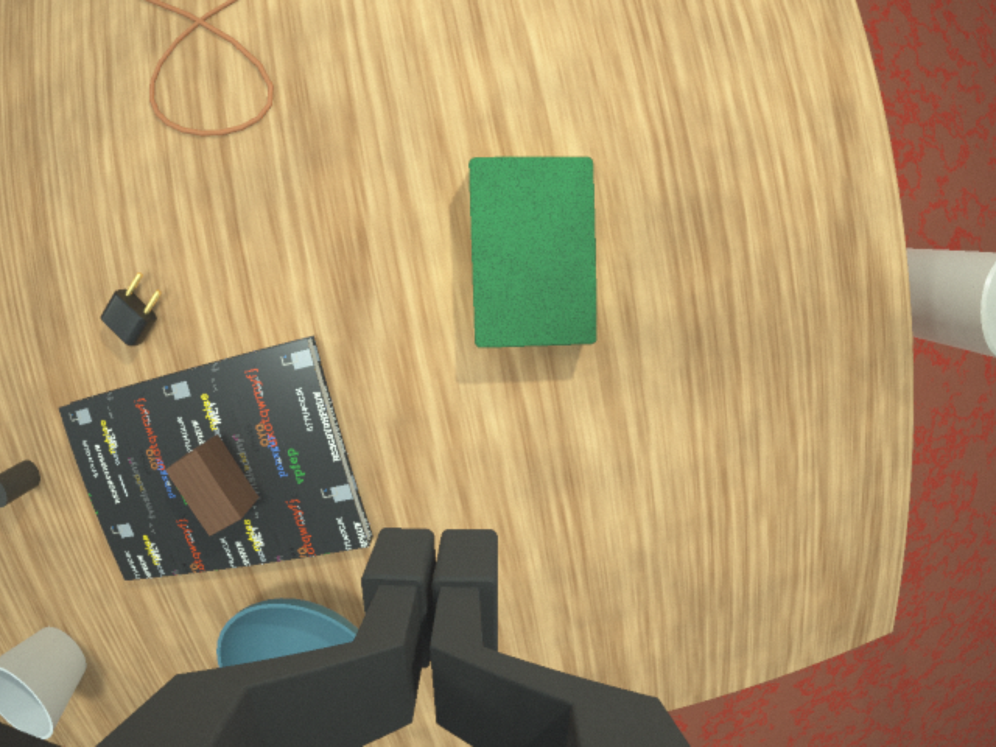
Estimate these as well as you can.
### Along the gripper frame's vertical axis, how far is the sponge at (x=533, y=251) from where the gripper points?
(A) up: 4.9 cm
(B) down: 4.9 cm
A

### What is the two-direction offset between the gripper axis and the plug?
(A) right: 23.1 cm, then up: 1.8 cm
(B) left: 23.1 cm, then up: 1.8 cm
B

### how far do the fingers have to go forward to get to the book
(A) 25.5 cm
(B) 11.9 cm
A

